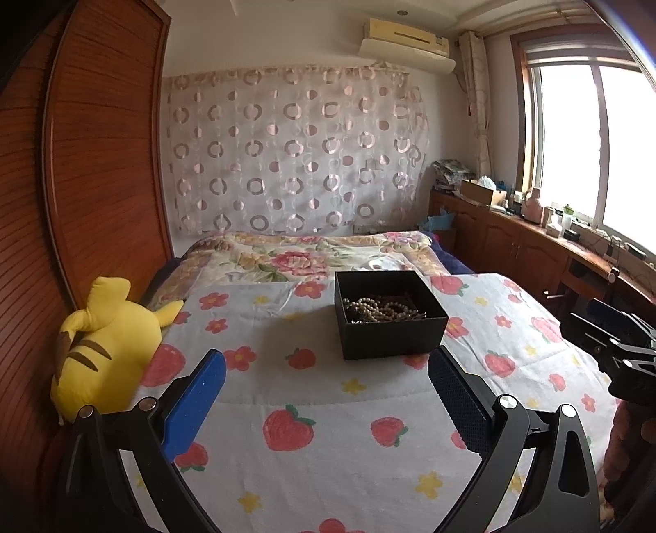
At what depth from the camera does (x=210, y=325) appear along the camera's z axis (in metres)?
0.347

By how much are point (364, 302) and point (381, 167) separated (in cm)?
197.3

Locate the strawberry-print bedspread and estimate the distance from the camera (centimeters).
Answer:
[320,410], 23.1 centimeters

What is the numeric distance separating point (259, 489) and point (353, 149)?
219.5 centimetres

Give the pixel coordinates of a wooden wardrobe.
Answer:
[82,164]

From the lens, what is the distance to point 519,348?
0.291 m

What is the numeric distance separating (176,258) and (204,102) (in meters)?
1.409

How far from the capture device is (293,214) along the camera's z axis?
211.5 cm

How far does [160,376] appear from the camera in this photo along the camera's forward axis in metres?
0.248

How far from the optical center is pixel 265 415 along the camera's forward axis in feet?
0.732

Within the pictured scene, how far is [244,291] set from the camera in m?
0.434

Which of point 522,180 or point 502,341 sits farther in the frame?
point 522,180

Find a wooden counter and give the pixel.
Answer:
[554, 242]

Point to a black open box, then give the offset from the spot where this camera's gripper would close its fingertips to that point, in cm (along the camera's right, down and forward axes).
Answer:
(390, 324), offset (6.9, 1.6, 14.2)

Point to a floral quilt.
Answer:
(308,258)

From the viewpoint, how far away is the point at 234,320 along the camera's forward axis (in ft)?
1.179

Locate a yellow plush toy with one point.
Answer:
(103, 349)

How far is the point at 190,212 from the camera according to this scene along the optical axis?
6.334 ft

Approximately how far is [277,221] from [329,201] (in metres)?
0.479

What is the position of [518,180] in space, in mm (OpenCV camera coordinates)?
(1548, -800, 1496)

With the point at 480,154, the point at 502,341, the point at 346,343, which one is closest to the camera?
the point at 346,343

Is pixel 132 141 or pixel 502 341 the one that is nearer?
pixel 502 341

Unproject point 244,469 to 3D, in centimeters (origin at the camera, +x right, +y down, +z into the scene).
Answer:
(-7.3, 16.8, 16.6)
